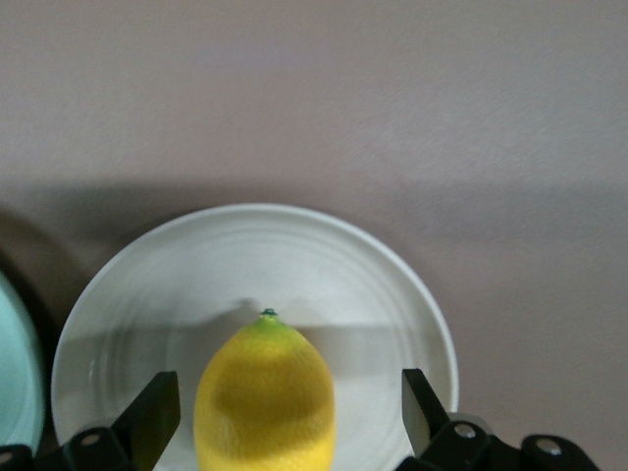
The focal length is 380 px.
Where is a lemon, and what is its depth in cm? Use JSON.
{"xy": [265, 417], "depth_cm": 13.7}
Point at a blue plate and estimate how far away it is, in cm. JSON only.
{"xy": [23, 402], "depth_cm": 18.4}
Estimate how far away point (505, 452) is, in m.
0.101
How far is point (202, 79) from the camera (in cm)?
18.3
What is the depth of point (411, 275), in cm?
18.7
